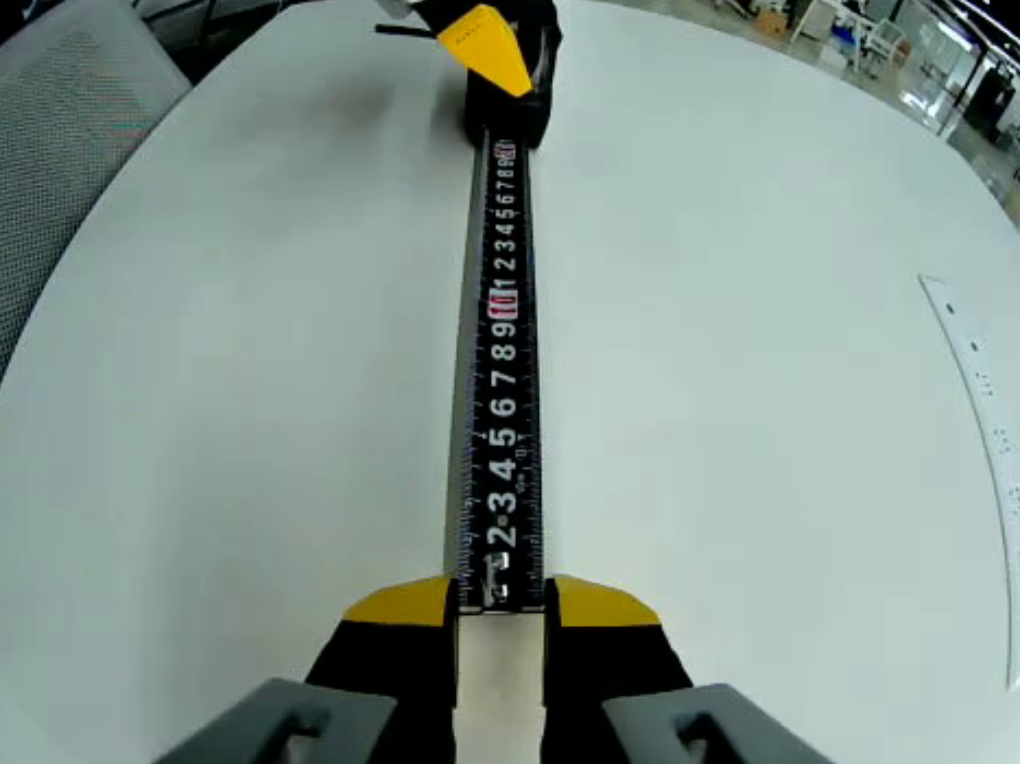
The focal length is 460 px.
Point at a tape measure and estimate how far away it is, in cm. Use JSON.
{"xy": [503, 459], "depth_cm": 13.2}
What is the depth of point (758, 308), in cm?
18.5
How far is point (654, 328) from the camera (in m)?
0.175
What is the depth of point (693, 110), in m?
0.268
